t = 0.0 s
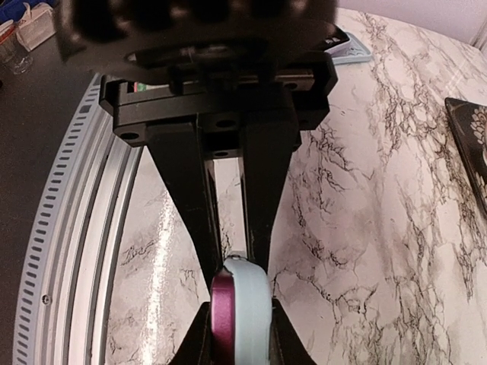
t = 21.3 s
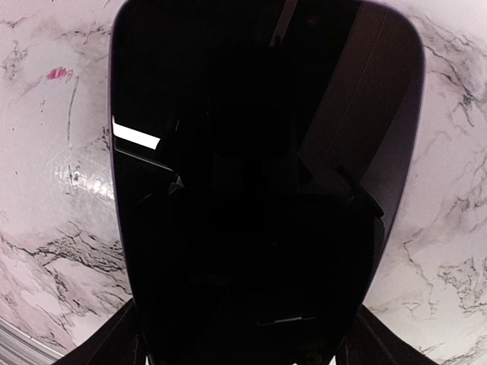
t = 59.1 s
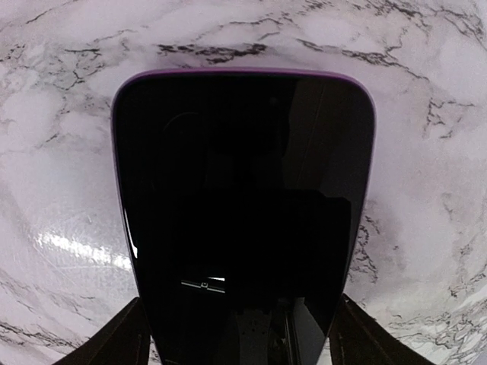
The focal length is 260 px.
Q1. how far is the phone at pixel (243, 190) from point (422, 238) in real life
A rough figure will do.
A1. 3 inches.

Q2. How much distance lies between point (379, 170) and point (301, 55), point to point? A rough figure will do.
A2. 2 inches.

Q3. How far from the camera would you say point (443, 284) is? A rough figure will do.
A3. 4 inches.

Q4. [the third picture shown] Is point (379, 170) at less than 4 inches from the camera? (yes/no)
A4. Yes.

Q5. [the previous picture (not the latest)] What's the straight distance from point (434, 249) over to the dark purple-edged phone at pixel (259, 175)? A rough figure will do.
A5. 3 inches.

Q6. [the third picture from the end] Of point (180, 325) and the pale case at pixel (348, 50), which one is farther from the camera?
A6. The pale case at pixel (348, 50).

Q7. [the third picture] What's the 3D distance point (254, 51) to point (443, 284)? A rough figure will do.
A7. 5 inches.

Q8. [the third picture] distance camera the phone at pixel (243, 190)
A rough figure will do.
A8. 3 inches.

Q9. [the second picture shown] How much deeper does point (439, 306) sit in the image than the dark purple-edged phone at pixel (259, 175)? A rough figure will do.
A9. 1 inch.

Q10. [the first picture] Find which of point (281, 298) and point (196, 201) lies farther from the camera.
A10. Point (281, 298).

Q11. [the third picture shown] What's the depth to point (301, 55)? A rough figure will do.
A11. 3 inches.

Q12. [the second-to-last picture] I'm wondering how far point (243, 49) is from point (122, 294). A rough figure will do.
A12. 4 inches.

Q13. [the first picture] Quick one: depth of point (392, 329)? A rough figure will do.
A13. 8 inches.

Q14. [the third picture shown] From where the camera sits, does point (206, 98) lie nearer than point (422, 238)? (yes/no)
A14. Yes.

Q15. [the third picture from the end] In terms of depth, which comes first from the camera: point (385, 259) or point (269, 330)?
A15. Point (269, 330).

